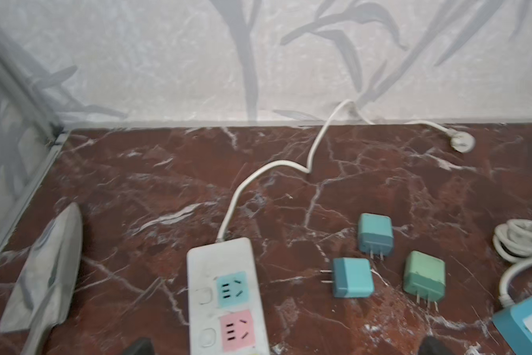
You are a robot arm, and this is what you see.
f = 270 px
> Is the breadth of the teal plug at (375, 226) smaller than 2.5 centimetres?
No.
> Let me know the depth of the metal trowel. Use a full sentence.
The range from the camera to the metal trowel is 31.8 centimetres.
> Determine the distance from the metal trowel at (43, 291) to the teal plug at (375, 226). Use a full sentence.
The direct distance between the metal trowel at (43, 291) and the teal plug at (375, 226) works out to 42.1 centimetres.
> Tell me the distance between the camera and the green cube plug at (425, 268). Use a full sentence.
The distance from the camera to the green cube plug at (425, 268) is 33.0 centimetres.
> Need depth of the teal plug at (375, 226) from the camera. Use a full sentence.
The depth of the teal plug at (375, 226) is 36.4 centimetres.
